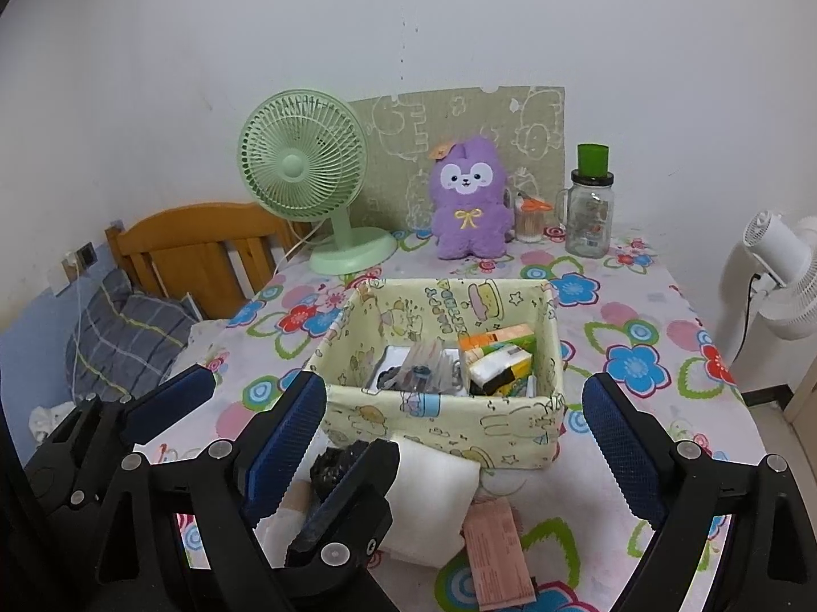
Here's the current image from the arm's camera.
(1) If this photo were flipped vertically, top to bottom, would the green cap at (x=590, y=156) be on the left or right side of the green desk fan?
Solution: right
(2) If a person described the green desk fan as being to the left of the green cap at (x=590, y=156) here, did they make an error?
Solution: no
